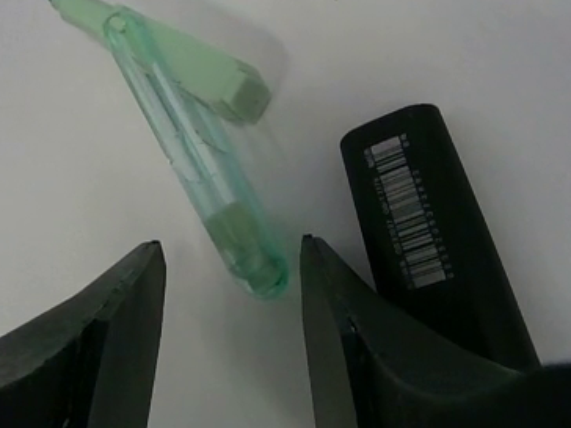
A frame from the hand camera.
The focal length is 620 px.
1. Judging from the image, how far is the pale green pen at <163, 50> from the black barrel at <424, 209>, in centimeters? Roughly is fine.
It comes to 7 centimeters.
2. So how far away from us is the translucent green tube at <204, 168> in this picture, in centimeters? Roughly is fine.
Depth: 15 centimeters.
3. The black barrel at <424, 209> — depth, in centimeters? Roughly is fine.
13 centimeters, roughly.
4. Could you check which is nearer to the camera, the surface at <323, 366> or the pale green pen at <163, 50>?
The surface at <323, 366> is closer to the camera.
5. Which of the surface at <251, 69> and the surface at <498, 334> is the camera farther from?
I think the surface at <251, 69>.
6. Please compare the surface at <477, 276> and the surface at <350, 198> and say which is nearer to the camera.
I'd say the surface at <477, 276>.
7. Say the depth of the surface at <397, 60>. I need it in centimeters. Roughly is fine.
Its depth is about 14 centimeters.
